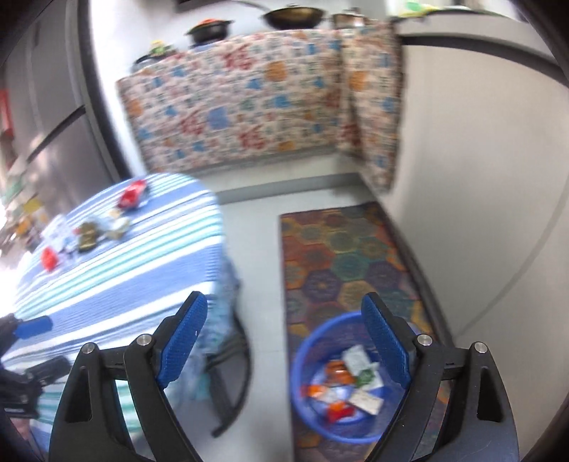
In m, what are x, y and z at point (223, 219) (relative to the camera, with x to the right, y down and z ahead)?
(-0.296, -0.086, 1.090)

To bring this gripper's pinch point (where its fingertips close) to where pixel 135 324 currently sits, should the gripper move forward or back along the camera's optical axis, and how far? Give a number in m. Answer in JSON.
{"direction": "forward", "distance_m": 0.073}

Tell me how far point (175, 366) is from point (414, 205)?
724 millimetres

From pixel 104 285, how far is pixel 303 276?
65.2 cm

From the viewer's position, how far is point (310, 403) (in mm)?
433

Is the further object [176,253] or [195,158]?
[195,158]

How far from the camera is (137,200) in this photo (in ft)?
1.12

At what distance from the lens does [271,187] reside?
112.3 cm

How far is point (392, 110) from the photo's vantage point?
547 mm

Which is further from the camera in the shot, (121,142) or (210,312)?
(121,142)

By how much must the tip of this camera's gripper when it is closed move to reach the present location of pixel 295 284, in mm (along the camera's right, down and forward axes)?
(48, 136, 645)

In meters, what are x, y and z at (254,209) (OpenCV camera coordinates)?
(-0.138, -0.135, 1.113)

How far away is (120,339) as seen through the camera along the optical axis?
0.19 meters

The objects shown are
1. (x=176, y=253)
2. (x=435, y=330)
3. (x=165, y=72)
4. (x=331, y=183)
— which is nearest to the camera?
(x=176, y=253)

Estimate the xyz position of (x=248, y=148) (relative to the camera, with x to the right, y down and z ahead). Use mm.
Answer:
(-152, -393, 925)

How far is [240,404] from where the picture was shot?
519mm

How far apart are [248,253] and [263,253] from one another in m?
0.06

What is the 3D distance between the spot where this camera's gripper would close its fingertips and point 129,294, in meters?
0.23

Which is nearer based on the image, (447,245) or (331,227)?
(447,245)

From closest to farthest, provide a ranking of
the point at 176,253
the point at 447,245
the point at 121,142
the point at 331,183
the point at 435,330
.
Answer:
the point at 176,253 < the point at 447,245 < the point at 435,330 < the point at 121,142 < the point at 331,183

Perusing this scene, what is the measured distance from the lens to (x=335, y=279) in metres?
0.77

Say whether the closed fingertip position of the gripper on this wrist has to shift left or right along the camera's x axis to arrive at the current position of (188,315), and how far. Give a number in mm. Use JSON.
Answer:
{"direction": "left", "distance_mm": 42}

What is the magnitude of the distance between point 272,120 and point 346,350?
0.88 m

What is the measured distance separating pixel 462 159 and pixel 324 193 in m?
0.81

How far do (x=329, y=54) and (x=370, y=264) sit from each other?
85.4 centimetres

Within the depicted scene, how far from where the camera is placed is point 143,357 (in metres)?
0.06

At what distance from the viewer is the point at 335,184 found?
1.13m
